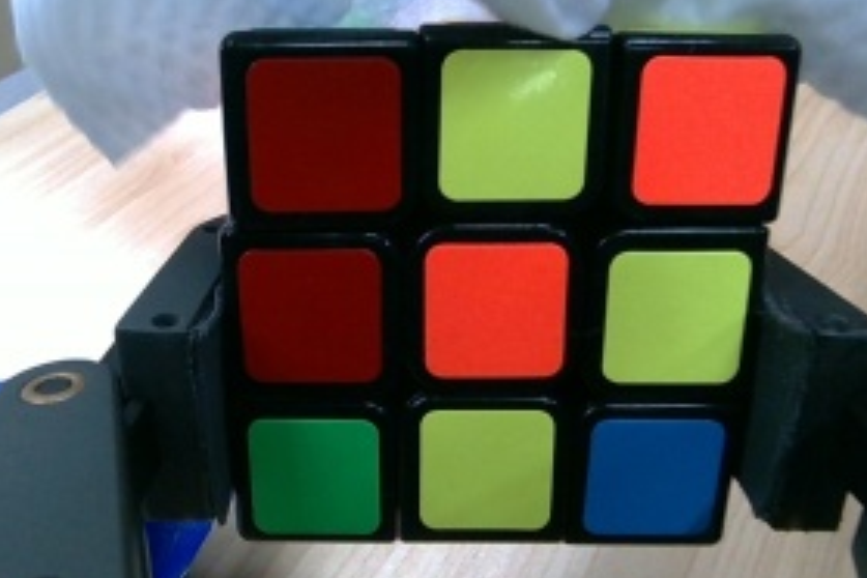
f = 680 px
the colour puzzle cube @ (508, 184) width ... 6.0 centimeters
